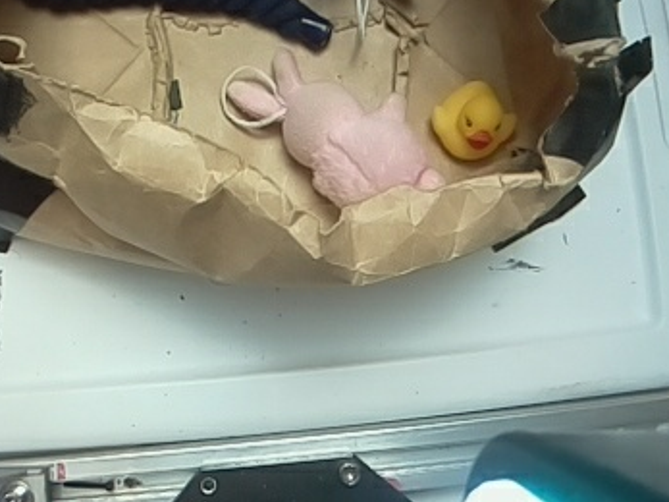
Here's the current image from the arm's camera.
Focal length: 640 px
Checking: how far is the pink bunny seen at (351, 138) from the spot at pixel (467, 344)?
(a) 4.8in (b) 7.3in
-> a
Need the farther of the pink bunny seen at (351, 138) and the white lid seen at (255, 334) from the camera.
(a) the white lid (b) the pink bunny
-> a
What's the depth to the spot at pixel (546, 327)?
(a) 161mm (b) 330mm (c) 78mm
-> b
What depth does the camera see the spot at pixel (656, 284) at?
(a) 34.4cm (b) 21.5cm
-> a
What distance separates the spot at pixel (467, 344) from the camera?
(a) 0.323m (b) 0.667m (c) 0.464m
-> a
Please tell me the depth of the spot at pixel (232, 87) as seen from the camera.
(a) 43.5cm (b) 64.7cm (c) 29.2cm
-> c
